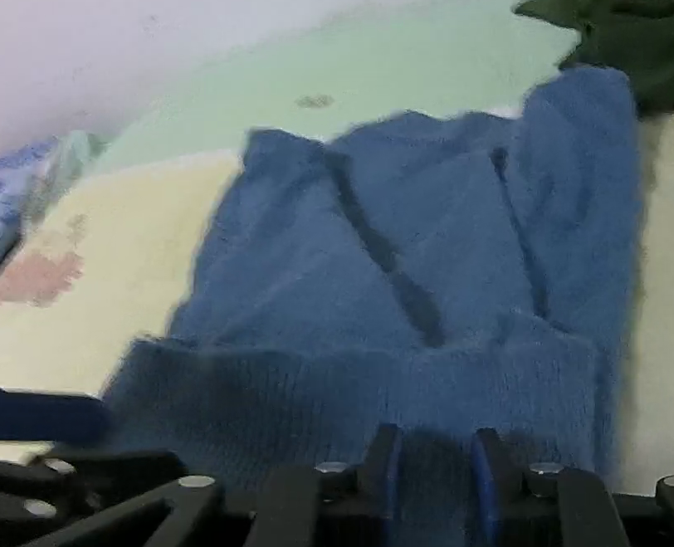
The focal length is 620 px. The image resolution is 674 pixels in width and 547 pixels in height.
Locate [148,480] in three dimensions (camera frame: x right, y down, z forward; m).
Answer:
(-0.055, 0.058, 0.164)

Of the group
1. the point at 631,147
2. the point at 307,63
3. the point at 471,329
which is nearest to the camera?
the point at 471,329

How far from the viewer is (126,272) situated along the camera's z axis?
1.202 ft

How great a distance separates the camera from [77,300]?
367 mm

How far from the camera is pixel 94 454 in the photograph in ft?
0.519

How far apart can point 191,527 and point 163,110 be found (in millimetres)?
556

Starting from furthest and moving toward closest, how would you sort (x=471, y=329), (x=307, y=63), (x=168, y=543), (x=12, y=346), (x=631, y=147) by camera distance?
1. (x=307, y=63)
2. (x=12, y=346)
3. (x=631, y=147)
4. (x=471, y=329)
5. (x=168, y=543)

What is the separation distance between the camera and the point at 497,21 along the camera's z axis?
1.517ft

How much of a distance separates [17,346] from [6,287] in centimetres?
9.3

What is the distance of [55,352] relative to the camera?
1.100ft

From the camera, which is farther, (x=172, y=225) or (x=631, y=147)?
(x=172, y=225)

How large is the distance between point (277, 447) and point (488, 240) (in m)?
0.113

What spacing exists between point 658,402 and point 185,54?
0.629 m

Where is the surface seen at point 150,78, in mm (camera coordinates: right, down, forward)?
(-230, -232, 697)

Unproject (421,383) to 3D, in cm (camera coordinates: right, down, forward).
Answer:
(2.2, 3.0, 16.4)

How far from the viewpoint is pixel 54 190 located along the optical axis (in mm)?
632

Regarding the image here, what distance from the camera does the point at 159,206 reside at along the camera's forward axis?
41.8 centimetres

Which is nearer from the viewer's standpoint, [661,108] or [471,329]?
[471,329]

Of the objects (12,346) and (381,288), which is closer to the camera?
(381,288)

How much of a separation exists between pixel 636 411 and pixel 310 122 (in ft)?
1.034

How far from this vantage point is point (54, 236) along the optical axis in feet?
1.493

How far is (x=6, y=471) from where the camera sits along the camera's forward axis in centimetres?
12.9

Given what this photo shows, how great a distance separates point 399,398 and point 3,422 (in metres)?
0.137
